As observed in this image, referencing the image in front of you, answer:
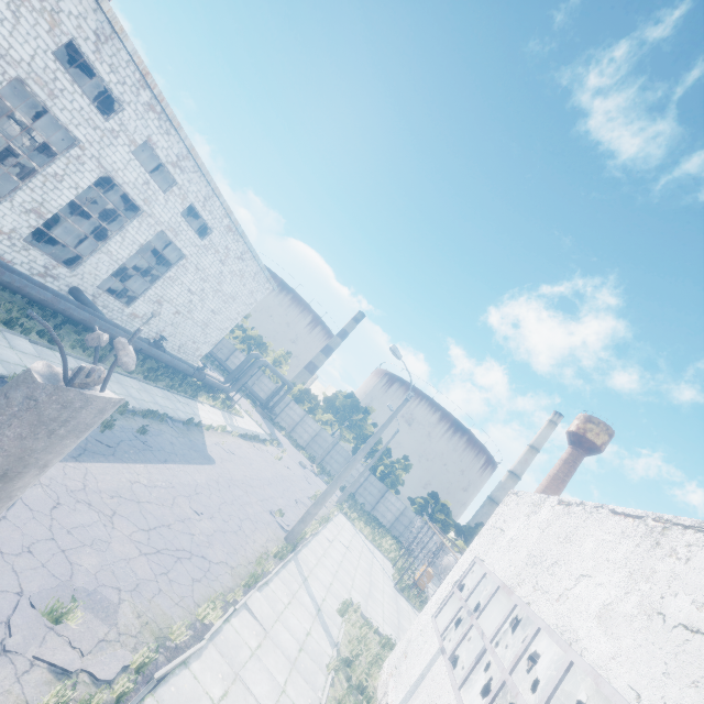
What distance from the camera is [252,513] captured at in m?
15.6

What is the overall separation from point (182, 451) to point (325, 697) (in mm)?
10326

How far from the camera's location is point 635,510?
6.93 metres

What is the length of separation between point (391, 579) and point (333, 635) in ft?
47.0

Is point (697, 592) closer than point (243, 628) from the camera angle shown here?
Yes

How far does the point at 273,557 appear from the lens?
1351cm

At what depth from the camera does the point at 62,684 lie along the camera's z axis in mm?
5039

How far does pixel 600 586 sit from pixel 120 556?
9734 mm

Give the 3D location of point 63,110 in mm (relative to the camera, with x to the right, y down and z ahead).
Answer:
(-12144, -10155, 14805)

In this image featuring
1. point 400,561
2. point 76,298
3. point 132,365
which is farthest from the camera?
point 400,561

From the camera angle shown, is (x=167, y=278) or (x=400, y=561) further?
(x=400, y=561)

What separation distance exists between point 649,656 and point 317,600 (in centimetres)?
1143

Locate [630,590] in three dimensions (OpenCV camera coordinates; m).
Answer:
(4.53, 3.87, 5.71)

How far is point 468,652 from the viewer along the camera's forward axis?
11.1 meters

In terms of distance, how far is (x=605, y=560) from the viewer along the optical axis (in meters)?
6.67

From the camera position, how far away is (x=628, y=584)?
583 centimetres

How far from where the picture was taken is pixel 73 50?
1914cm

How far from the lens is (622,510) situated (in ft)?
23.8

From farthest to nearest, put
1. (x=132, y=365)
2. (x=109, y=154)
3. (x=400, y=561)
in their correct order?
(x=400, y=561)
(x=109, y=154)
(x=132, y=365)

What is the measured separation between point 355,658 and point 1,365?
566 inches

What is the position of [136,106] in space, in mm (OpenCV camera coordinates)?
(-10205, -11666, 16703)

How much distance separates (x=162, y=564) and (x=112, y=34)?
19.9 m

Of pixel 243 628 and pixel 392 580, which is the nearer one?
pixel 243 628
